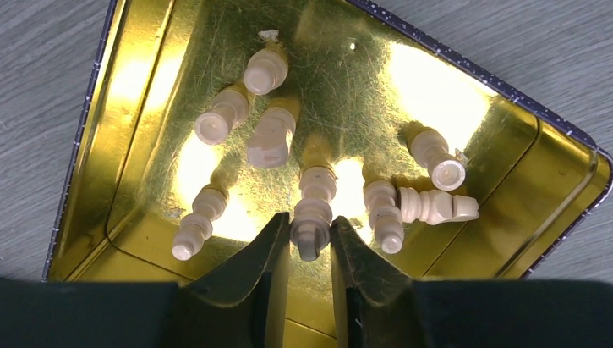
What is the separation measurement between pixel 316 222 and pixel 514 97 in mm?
80

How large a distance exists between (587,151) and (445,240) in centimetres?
8.5

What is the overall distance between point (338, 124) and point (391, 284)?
10.4 cm

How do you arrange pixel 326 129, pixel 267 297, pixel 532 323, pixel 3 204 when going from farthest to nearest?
pixel 3 204
pixel 326 129
pixel 267 297
pixel 532 323

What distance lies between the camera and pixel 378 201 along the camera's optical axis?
16.8 centimetres

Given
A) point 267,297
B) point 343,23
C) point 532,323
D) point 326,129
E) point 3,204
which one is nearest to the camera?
point 532,323

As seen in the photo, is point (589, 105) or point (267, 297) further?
point (589, 105)

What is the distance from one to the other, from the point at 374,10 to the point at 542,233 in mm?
107

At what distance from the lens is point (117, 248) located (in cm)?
20.7

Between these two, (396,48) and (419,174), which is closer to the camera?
(396,48)

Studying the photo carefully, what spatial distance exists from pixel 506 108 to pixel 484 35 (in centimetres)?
3.4

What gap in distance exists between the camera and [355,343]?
0.08 m

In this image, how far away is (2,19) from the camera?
160mm

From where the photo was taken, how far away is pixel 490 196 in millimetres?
180

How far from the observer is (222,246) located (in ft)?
0.67

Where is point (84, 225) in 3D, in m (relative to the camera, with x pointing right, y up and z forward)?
(-0.101, -0.024, 0.168)

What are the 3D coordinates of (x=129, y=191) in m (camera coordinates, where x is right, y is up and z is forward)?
(-0.091, -0.009, 0.191)

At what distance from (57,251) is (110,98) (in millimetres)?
67

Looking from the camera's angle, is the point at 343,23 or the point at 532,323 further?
the point at 343,23

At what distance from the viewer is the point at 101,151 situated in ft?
0.48

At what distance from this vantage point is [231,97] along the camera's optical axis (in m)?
0.15

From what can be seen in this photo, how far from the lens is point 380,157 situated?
0.575ft

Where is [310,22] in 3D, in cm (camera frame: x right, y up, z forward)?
(0.2, 6.2, 15.1)
